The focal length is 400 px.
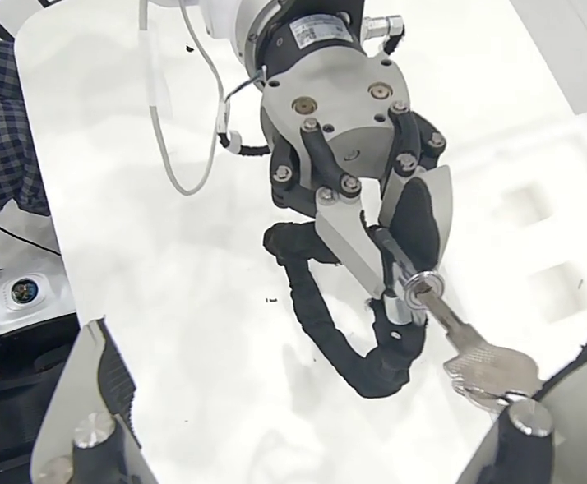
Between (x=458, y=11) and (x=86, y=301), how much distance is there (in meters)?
0.542

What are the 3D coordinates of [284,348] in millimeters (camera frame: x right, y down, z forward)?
(-12, 110, 400)

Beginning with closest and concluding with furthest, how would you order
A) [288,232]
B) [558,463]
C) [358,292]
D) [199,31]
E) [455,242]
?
1. [558,463]
2. [288,232]
3. [455,242]
4. [358,292]
5. [199,31]

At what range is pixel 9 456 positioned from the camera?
0.655 meters

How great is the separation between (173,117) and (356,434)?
0.409 metres

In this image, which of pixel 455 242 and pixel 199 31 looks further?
pixel 199 31

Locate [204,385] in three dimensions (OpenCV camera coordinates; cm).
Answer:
(-9.5, 14.9, 39.9)

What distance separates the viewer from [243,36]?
0.240 m

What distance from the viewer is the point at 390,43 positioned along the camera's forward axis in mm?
267

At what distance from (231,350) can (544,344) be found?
1.022 ft

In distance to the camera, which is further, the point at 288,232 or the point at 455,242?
the point at 455,242

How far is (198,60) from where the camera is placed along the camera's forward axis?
1.654ft

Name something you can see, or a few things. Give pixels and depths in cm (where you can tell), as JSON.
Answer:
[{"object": "key", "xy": [487, 368]}, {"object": "black cable", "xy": [317, 324]}, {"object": "keyhole", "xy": [422, 285], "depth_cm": 15.3}]

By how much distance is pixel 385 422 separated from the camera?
0.367 meters

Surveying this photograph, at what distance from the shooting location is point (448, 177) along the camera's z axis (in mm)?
166

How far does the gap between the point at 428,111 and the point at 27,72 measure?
49.6 centimetres

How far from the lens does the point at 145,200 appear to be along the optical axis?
46.2 centimetres

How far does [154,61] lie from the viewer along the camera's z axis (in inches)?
20.10
